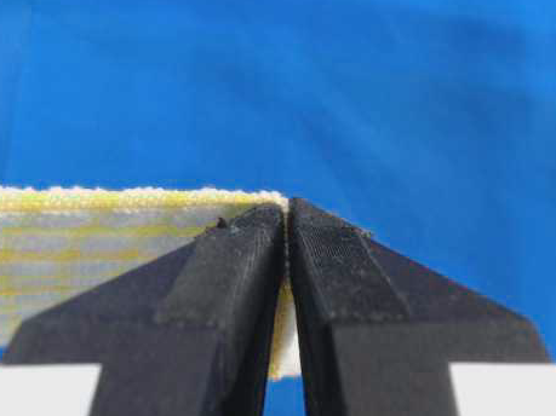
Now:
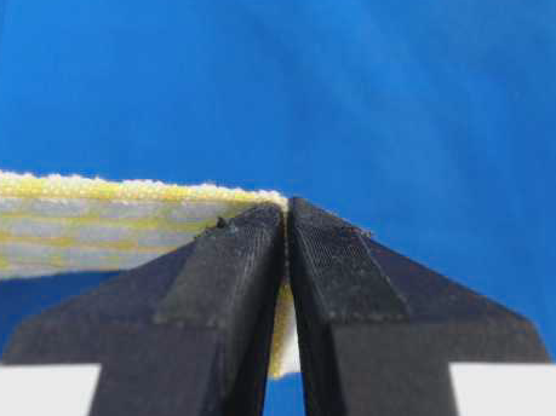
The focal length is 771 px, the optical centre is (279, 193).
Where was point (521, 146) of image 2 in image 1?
hidden
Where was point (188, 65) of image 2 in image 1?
hidden
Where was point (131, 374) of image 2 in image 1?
on the gripper
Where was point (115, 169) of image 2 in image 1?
hidden
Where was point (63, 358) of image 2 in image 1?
on the gripper
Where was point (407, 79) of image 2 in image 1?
hidden
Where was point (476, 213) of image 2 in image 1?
hidden
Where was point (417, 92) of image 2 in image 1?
hidden
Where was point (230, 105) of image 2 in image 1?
hidden
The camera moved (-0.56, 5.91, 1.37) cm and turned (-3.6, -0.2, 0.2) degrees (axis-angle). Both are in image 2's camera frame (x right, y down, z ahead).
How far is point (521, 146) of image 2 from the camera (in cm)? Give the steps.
Match in image 1: hidden, so can't triangulate
Depth ~ 31.9 cm
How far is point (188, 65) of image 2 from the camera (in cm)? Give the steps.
Match in image 1: hidden, so can't triangulate
Depth ~ 29.5 cm
